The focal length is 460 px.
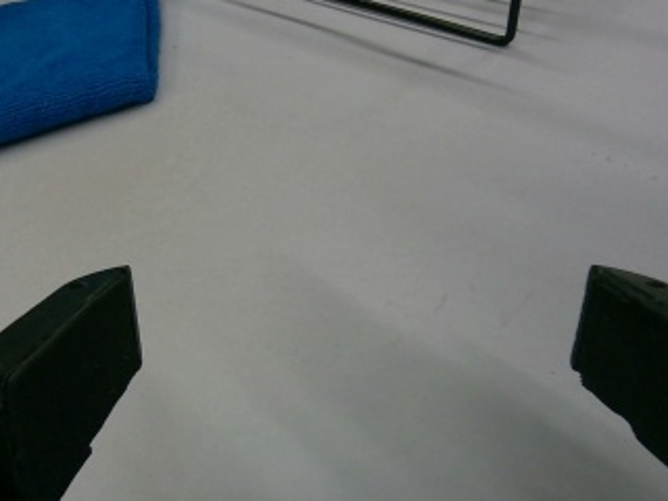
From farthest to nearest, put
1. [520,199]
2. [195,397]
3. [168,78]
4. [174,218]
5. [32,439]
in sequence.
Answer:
[168,78]
[174,218]
[520,199]
[195,397]
[32,439]

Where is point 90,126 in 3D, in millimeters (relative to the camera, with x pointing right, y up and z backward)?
(-129, 66, -234)

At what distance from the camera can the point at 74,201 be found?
0.660 feet

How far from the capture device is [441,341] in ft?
0.445

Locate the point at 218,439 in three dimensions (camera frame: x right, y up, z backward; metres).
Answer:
(-0.034, -0.055, -0.130)

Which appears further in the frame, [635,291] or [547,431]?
[547,431]

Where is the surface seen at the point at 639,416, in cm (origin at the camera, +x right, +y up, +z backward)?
(5.1, -2.8, -7.8)

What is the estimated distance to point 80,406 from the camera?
72 mm

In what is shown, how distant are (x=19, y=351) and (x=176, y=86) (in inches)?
8.24

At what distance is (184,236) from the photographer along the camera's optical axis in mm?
177

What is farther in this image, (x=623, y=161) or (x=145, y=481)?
(x=623, y=161)

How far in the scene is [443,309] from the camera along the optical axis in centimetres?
14.1

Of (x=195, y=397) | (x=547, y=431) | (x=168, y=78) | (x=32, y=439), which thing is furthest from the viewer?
(x=168, y=78)

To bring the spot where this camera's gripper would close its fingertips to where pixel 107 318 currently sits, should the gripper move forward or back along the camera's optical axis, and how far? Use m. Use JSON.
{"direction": "back", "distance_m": 0.031}

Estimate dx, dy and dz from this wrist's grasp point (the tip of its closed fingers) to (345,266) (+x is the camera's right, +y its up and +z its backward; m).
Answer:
(0.000, 0.001, -0.044)

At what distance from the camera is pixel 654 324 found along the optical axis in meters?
0.073

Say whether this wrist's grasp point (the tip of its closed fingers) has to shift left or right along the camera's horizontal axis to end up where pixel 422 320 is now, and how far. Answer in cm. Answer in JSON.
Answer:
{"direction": "right", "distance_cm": 2.4}

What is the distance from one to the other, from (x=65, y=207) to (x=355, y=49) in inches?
6.24

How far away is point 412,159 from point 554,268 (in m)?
0.066

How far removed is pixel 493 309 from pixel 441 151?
7.0cm

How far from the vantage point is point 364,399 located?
13.0cm

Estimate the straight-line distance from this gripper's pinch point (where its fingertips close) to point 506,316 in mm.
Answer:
55

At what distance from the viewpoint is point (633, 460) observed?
111mm

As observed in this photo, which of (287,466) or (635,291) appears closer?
(635,291)

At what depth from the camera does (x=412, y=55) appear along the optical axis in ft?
0.712

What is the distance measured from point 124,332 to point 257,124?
5.61 inches

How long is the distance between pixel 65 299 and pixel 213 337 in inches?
2.98
